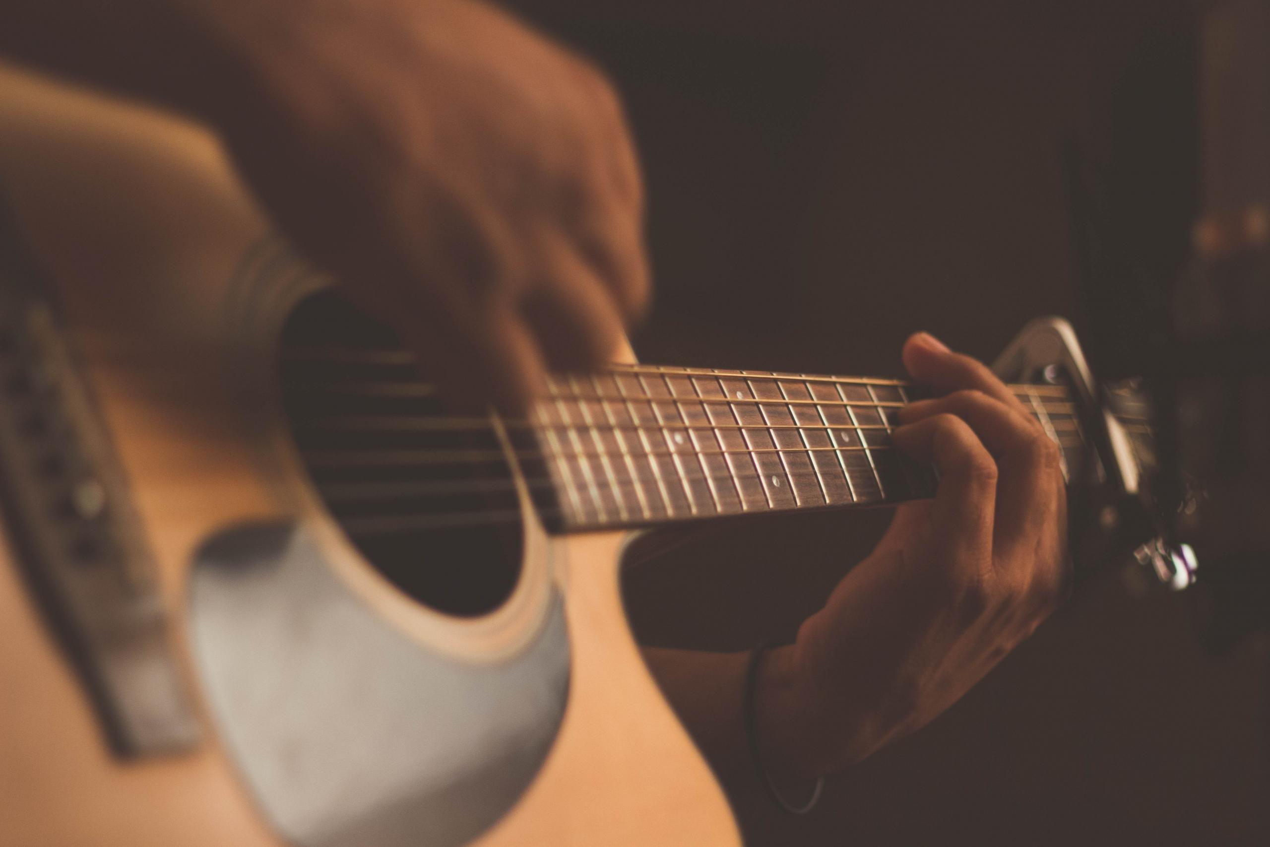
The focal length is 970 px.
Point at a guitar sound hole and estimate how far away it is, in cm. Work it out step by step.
Pixel: (399, 462)
Edges: (295, 310), (498, 605)
Size in pixels = √((498 − 295)² + (605 − 310)²) = 358 px
True size ≈ 10.0 cm
Distance = focal length × true size / size in pixels = 970 × 10.0 / 358 = 27.1 cm
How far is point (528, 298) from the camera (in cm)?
22.8
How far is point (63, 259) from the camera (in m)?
0.203
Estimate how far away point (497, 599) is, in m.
0.286
